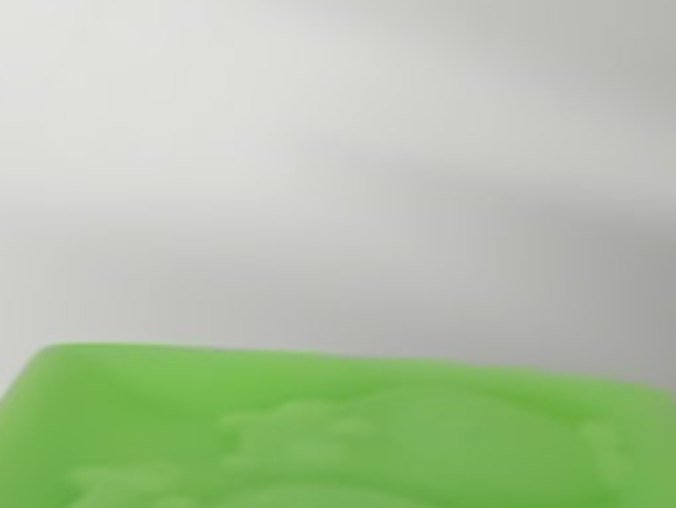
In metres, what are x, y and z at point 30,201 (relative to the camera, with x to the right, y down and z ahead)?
(-0.058, -0.010, 0.257)

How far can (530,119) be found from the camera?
0.252 m

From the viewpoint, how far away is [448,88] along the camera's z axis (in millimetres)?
251

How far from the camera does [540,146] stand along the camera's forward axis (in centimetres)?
25.3

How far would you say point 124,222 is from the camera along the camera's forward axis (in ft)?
0.844

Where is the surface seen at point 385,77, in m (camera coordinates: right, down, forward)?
(0.009, -0.032, 0.252)

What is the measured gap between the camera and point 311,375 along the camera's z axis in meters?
0.104

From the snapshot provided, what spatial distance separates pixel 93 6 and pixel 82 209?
1.46 inches

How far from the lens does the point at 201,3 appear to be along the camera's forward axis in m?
0.250

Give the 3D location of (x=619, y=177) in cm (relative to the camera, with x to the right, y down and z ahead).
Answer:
(5.3, -1.4, 25.3)

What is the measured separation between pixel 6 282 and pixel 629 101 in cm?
12.3

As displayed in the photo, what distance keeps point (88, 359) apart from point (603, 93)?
6.57 inches

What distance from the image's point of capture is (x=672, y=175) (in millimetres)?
253

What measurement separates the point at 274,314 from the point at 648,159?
3.02 inches

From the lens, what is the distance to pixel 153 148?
0.255 m

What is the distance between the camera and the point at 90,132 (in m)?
0.255

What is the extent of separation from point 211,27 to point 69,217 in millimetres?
45

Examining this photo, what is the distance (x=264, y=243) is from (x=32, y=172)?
45 mm
